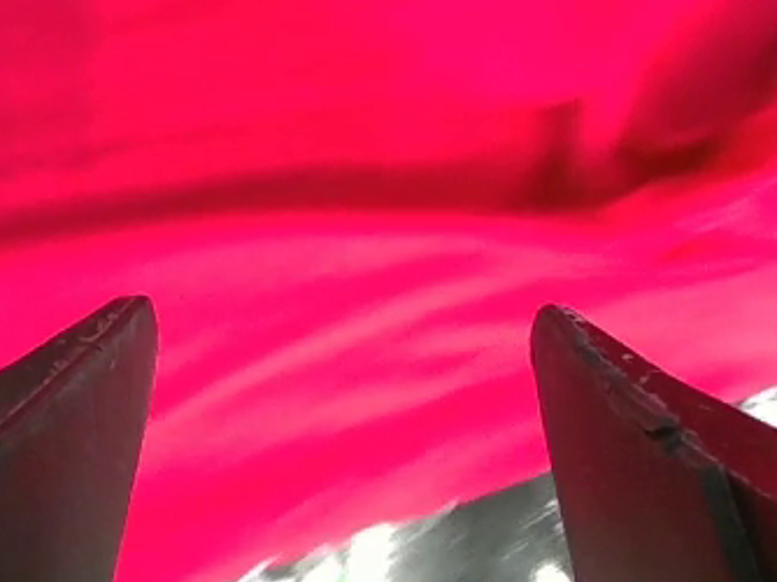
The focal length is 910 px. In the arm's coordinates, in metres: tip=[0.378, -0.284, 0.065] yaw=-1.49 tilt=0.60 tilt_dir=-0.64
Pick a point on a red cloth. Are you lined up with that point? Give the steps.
Red cloth: at (359, 1)
Where the gripper would land if lowered vertically: (255, 215)
Gap right in the image ≈ 0.021 m
Gap up in the image ≈ 0.043 m
Image right, in the arm's axes = (cos(yaw), sin(yaw)) = (cos(-1.49), sin(-1.49)) = (0.081, -0.997)
Image up, in the arm's axes = (-sin(yaw), cos(yaw)) = (0.997, 0.081)
Move = gap right * image right + gap up * image up = 0.021 * (0.081, -0.997) + 0.043 * (0.997, 0.081) = (0.045, -0.017) m
New position = tip + move = (0.378, -0.284) + (0.045, -0.017) = (0.423, -0.301) m
Distance to move = sqrt(0.045^2 + (-0.017)^2) = 0.048 m
Lined up (within 0.02 m)? 0.048 >= 0.02, so no
